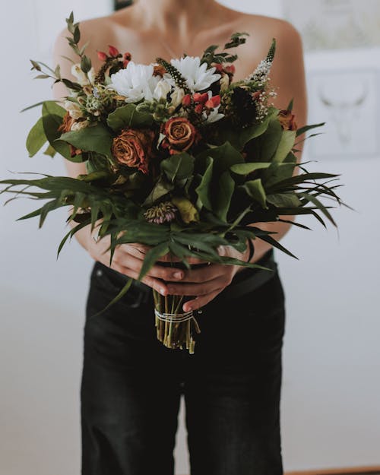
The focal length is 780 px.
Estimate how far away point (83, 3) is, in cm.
192.1
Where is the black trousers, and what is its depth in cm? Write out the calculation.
Pixel: (166, 375)
Edge pixels: (80, 387), (280, 384)
Size in the image = √((280 - 80)² + (387 - 384)²) = 200 px
Physical size ≈ 36.6 cm
Distance from the camera = focal length × physical size / size in the image = 780 × 36.6 / 200 = 142.7 cm
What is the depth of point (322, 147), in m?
2.052
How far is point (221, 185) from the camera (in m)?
1.124
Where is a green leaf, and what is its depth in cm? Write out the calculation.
Pixel: (53, 126)
Edge pixels: (46, 100), (71, 160)
Size in the image = √((71 - 46)² + (160 - 100)²) = 65 px
Physical size ≈ 10.2 cm
Distance from the camera = focal length × physical size / size in the image = 780 × 10.2 / 65 = 122.4 cm
